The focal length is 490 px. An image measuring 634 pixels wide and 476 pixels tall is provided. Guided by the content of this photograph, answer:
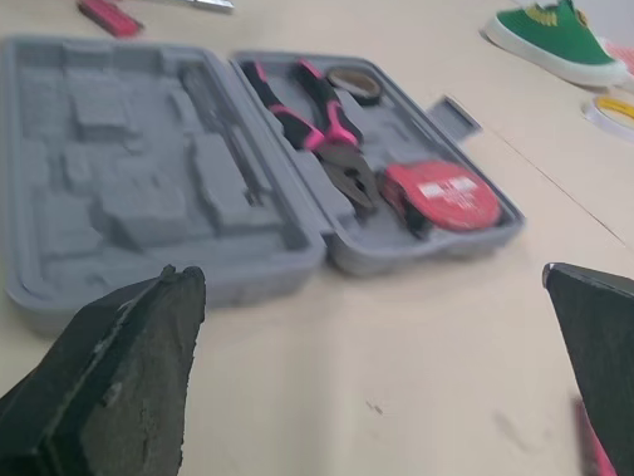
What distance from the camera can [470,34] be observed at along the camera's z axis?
592 mm

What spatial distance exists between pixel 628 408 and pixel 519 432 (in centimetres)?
13.2

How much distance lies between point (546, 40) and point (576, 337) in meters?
0.60

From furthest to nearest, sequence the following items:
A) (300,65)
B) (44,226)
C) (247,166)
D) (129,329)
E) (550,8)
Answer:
(550,8), (300,65), (247,166), (44,226), (129,329)

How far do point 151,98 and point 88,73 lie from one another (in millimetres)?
42

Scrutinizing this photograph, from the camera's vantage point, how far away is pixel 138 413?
68mm

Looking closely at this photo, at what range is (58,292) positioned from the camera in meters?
0.18

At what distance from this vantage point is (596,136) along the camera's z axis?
0.45 m

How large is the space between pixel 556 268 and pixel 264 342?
12.4 centimetres

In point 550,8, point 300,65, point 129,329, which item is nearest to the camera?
point 129,329

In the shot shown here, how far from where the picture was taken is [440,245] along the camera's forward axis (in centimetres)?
24.2

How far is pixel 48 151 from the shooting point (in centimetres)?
23.9

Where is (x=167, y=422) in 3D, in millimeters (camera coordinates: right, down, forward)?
(-23, 29, 78)

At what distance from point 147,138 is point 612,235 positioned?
0.29 meters

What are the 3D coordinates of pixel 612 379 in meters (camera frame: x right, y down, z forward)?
(0.047, 0.023, 0.075)

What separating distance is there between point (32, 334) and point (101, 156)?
0.10 meters

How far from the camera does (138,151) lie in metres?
0.25

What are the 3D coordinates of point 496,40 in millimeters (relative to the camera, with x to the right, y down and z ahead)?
(228, -250, 606)

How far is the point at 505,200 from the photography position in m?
0.28

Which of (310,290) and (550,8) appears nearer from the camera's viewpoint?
(310,290)

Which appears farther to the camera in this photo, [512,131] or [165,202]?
[512,131]

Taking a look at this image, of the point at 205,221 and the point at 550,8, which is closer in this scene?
the point at 205,221

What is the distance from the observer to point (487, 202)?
265 mm
